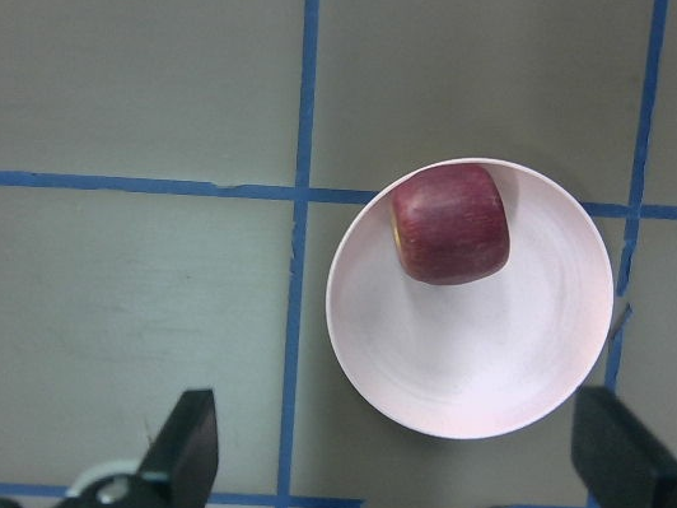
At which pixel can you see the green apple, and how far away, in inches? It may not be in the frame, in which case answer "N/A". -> N/A
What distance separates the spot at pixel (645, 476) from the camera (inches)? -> The spot at pixel (645, 476) sits about 4.2 in away.
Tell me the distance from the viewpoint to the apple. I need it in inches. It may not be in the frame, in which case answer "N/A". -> It's 13.6 in away.
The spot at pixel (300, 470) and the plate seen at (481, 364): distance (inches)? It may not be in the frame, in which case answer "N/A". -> ~6.2 in
